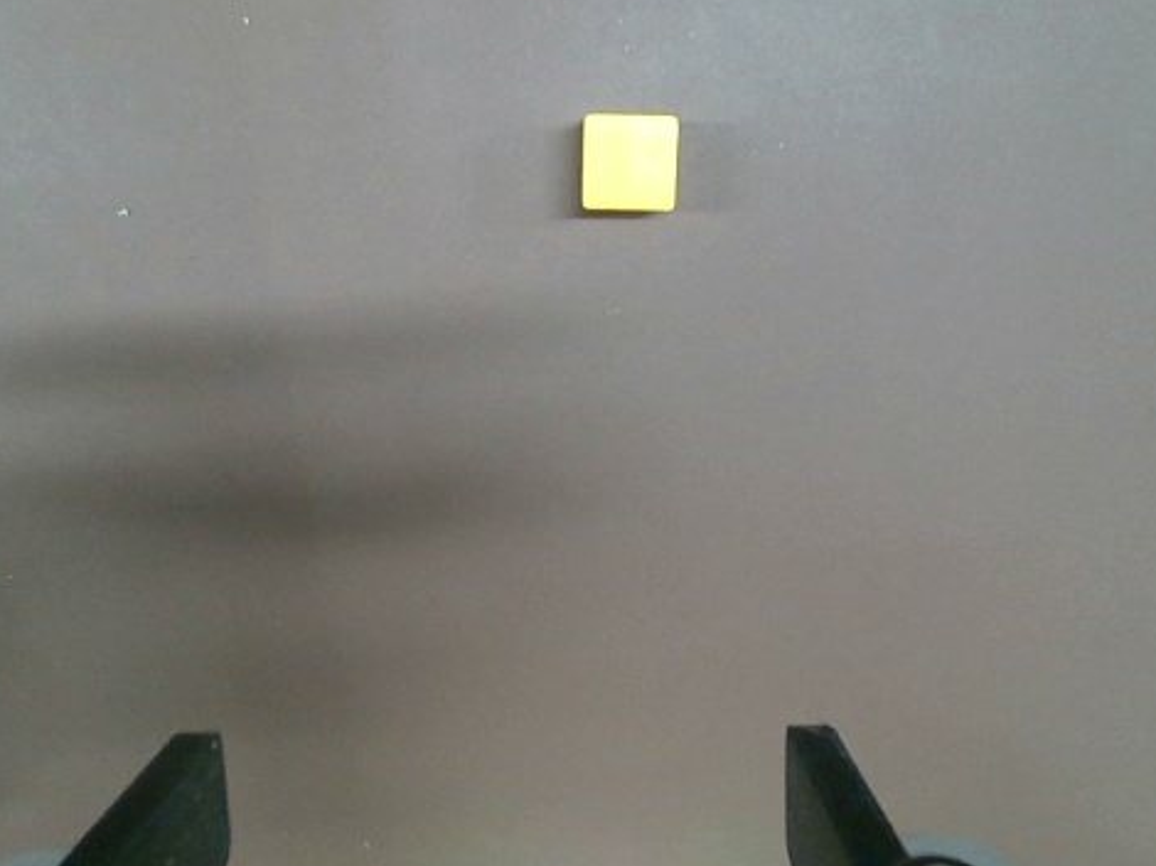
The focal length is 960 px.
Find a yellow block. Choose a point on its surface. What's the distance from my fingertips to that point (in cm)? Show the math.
Where the fingertips would meet: at (506, 744), depth ~ 16.4 cm
Yellow block: at (630, 148), depth ~ 51.2 cm
Forward = object depth - fingertip depth = 51.2 - 16.4 = 34.8 cm
Right of the fingertips ~ 4.4 cm
Down from the fingertips ~ -19.3 cm
Total distance = sqrt(forward**2 + right**2 + down**2) = sqrt(34.8**2 + 4.4**2 + (-19.3)**2) = 40.0 cm
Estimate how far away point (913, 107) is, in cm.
54.7
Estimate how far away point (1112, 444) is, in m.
0.59
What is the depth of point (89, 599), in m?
0.62
